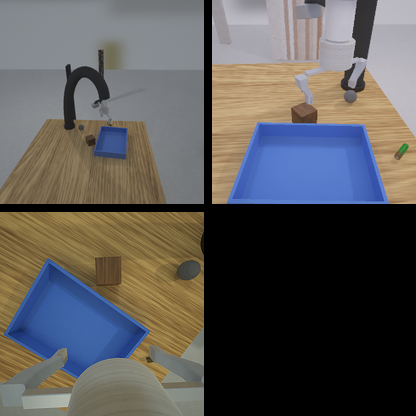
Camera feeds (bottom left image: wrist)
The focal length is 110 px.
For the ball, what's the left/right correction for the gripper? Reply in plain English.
Best guess: 17.8cm right.
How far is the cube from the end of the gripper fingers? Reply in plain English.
I'd put it at 15.8cm.
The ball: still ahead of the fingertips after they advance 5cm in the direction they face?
Yep.
